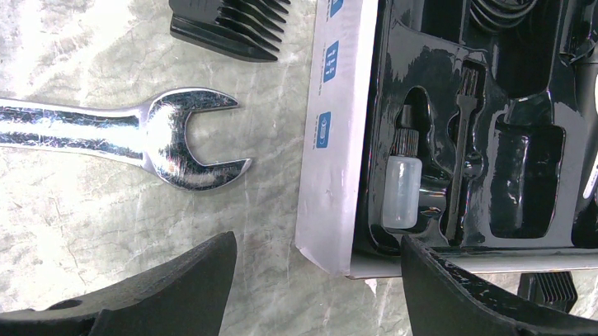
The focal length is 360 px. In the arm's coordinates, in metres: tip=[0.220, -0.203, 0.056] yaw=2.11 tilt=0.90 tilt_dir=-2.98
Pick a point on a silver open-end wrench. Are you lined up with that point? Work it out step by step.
Silver open-end wrench: at (134, 135)
Going straight down, the gripper lands at: (316, 242)
Offset right in the image ≈ -0.069 m
Offset up in the image ≈ 0.044 m
Image right, in the arm's axes = (cos(yaw), sin(yaw)) = (cos(2.11), sin(2.11)) = (-0.513, 0.858)
Image up, in the arm's axes = (-sin(yaw), cos(yaw)) = (-0.858, -0.513)
Move = offset right · image right + offset up · image up = -0.069 · (-0.513, 0.858) + 0.044 · (-0.858, -0.513) = (-0.002, -0.082) m
New position = tip + move = (0.220, -0.203) + (-0.002, -0.082) = (0.218, -0.285) m
Length of the move = √((-0.002)² + (-0.082)²) = 0.082 m
Lined up (within 0.02 m)? 0.082 ≥ 0.02, so no
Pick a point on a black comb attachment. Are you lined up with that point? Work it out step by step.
Black comb attachment: at (231, 26)
Going straight down, the gripper lands at: (316, 242)
Offset right in the image ≈ -0.029 m
Offset up in the image ≈ 0.093 m
Image right, in the arm's axes = (cos(yaw), sin(yaw)) = (cos(2.11), sin(2.11)) = (-0.513, 0.858)
Image up, in the arm's axes = (-sin(yaw), cos(yaw)) = (-0.858, -0.513)
Move = offset right · image right + offset up · image up = -0.029 · (-0.513, 0.858) + 0.093 · (-0.858, -0.513) = (-0.065, -0.073) m
New position = tip + move = (0.220, -0.203) + (-0.065, -0.073) = (0.155, -0.276) m
Length of the move = √((-0.065)² + (-0.073)²) = 0.098 m
Lined up (within 0.02 m)? 0.098 ≥ 0.02, so no
